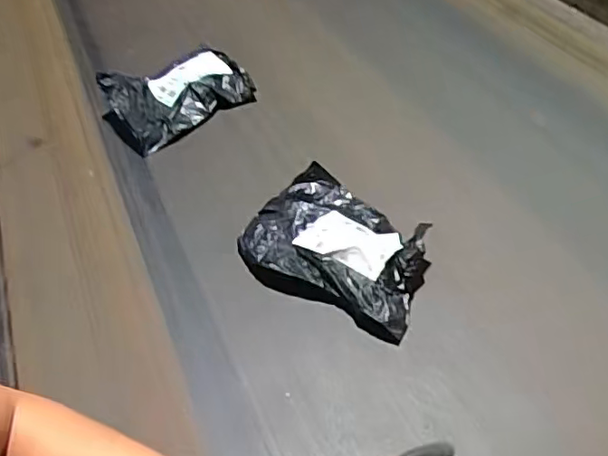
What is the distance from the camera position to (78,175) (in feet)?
2.705

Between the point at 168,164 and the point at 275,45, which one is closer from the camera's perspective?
the point at 168,164

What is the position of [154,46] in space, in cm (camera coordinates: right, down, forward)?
(-30.9, -37.5, 123.1)

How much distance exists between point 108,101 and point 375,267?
0.507 metres

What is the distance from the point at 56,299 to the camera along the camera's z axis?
682 millimetres

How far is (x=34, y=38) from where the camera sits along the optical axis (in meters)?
1.112

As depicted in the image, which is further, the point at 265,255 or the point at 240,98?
the point at 240,98

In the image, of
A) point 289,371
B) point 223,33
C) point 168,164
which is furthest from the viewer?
point 223,33

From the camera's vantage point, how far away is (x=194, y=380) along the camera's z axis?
590 millimetres

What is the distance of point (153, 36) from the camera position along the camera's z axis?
1215mm

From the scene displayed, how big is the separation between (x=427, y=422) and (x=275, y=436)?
140 millimetres

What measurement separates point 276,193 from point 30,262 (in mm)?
309

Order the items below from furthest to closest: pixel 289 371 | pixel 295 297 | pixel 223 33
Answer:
pixel 223 33 → pixel 295 297 → pixel 289 371

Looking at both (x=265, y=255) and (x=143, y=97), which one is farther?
(x=143, y=97)

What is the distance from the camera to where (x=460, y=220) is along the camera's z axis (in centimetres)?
101.9

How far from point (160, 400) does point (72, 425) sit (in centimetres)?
16.9

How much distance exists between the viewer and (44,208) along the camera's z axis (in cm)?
78.7

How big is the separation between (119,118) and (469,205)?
58.4 cm

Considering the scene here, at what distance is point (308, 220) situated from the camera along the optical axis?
730mm

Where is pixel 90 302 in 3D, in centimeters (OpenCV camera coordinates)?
(-24.1, 8.4, 67.4)

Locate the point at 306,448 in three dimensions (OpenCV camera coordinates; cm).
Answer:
(0.2, 19.9, 53.9)

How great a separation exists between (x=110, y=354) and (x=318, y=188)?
0.311 meters

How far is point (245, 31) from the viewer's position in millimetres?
1056
